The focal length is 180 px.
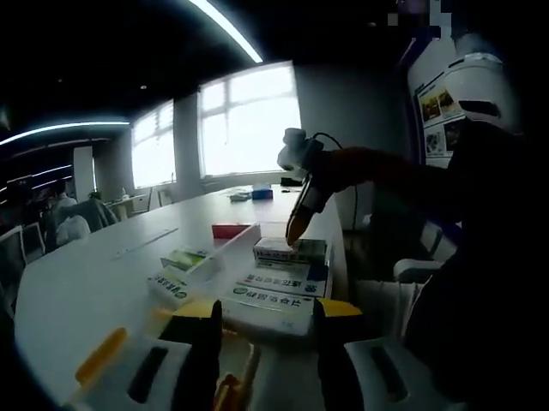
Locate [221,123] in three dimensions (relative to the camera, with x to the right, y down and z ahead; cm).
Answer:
(-80.5, -149.7, 255.6)

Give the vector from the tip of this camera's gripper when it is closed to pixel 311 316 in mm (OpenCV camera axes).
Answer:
(45, 56, 45)

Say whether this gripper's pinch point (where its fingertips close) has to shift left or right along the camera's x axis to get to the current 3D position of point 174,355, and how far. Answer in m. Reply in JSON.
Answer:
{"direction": "left", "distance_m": 0.034}

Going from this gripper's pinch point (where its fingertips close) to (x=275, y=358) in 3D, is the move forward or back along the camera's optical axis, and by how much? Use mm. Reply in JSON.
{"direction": "forward", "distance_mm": 23}

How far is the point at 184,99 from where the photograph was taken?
256.1 cm

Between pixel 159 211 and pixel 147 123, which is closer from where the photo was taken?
pixel 159 211

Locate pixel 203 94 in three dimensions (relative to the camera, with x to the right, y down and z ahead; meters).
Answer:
(-1.213, -2.179, 2.517)

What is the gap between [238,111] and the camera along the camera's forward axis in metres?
2.424

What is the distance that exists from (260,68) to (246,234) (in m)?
2.935

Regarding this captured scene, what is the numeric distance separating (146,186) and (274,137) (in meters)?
3.080

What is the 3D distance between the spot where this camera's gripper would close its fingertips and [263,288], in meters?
0.113

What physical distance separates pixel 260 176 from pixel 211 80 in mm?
2012

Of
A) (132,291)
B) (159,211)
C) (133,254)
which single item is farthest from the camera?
(159,211)

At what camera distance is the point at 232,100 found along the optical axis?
2406 mm

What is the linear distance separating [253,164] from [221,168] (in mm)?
559

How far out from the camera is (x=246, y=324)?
0.561 feet

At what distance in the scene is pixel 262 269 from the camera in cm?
27.8

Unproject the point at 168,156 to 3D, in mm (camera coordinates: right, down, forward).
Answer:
(-1996, -1172, 2950)

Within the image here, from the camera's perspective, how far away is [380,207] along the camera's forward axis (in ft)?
3.798

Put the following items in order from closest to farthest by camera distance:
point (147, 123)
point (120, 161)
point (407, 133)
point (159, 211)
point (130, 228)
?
point (130, 228)
point (159, 211)
point (407, 133)
point (147, 123)
point (120, 161)

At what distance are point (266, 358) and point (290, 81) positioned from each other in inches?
112.52

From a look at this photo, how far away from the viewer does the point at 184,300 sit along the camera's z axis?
208mm

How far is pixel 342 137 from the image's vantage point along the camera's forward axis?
2.025 metres

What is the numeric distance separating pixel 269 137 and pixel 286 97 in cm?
66.2

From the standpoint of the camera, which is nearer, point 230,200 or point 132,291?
point 132,291

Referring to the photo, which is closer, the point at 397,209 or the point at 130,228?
the point at 130,228

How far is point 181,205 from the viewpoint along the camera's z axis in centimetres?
114.9
